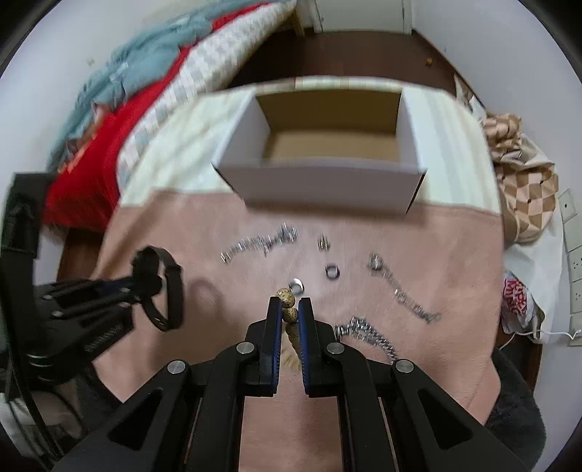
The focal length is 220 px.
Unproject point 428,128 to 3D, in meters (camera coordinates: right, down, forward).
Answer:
(0.181, -0.154, 0.221)

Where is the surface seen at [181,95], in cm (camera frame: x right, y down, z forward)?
(-26.8, -37.5, 41.4)

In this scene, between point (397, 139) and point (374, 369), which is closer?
point (374, 369)

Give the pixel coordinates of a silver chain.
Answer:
[262,243]

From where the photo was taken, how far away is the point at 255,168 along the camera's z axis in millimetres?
182

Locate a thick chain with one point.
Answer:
(367, 334)

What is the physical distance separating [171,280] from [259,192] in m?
0.122

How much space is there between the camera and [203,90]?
448 millimetres

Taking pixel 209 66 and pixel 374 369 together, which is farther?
pixel 209 66

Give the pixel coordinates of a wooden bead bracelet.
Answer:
(287, 300)

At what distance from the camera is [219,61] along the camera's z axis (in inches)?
18.69

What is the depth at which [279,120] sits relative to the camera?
0.256 meters

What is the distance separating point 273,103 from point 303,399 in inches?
12.49

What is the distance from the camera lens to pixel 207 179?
275mm

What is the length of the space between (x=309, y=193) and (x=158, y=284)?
164 millimetres

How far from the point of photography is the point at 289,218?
0.745 ft

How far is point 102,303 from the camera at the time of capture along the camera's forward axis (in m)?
0.104

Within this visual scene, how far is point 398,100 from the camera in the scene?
7.24 inches

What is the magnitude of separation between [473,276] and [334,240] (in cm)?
14.6

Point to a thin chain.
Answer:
[404,294]

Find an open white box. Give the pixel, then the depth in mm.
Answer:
(324, 178), 178 mm

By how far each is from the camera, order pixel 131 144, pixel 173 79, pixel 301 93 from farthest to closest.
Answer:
pixel 173 79
pixel 131 144
pixel 301 93
